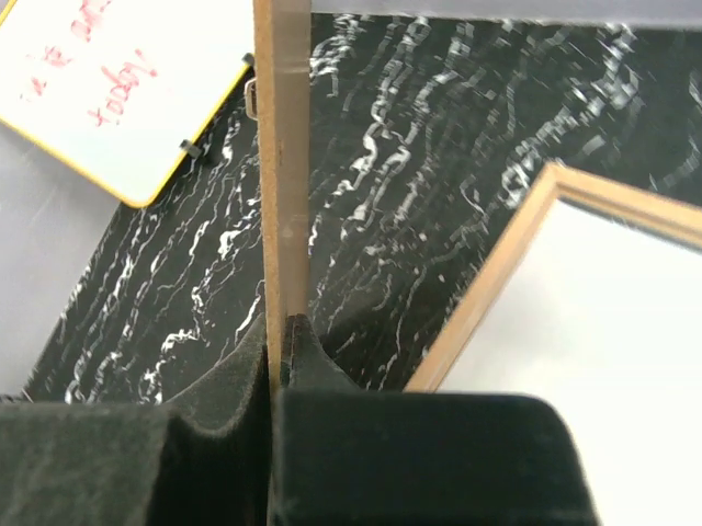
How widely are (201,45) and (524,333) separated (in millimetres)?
547

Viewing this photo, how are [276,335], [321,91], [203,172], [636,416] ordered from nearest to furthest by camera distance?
1. [276,335]
2. [636,416]
3. [321,91]
4. [203,172]

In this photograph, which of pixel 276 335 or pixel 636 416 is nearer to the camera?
pixel 276 335

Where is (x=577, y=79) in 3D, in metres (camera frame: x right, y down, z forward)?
(0.214, -0.175, 0.472)

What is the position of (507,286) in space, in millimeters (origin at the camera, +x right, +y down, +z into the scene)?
(137, 21, 436)

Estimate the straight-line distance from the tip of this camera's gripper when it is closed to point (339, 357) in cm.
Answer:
34.6

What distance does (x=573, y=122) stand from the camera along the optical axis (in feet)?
1.51

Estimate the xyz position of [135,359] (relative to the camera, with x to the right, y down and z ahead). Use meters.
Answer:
(-0.290, 0.130, 0.611)

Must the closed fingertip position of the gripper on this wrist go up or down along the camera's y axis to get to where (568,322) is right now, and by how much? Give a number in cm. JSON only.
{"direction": "down", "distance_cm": 3.0}

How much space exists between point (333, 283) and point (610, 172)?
10.83 inches

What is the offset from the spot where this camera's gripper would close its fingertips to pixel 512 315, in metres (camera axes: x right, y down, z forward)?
(0.161, 0.026, 0.279)

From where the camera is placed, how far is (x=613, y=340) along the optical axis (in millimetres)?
389

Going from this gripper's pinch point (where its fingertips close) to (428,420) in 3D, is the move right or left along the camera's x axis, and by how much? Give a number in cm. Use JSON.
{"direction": "right", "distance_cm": 2.7}

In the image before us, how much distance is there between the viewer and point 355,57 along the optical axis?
60.7 centimetres

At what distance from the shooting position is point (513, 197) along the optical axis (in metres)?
0.46

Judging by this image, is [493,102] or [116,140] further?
[116,140]

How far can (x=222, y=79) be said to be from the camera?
2.145 feet

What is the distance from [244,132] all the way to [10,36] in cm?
31.7

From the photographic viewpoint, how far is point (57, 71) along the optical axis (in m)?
0.59

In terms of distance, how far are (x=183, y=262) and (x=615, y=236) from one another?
1.628ft

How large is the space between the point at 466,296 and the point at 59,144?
563 millimetres

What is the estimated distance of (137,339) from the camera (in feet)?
2.04

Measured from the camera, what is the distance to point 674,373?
1.201 ft

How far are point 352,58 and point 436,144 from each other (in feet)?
0.61

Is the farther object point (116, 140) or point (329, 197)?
point (116, 140)

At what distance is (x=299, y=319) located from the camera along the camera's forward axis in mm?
135

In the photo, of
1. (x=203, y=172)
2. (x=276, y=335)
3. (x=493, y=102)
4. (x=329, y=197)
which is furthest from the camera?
(x=203, y=172)
